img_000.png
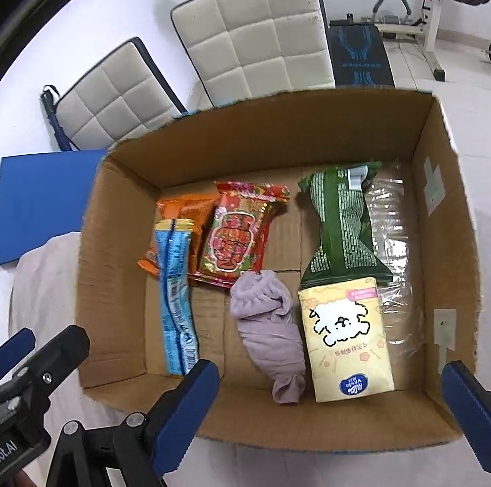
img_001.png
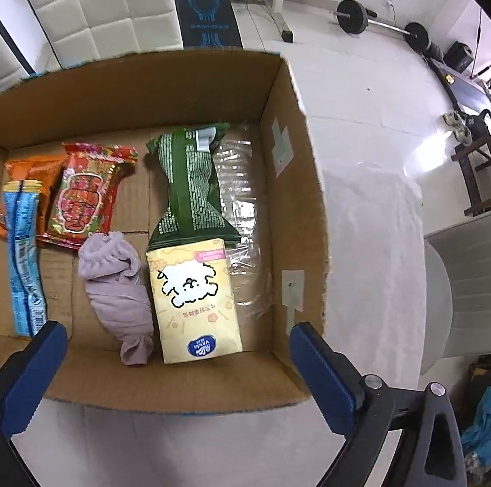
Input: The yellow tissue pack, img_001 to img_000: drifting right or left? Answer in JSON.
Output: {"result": "right"}
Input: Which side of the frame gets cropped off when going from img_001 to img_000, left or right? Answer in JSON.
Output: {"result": "right"}
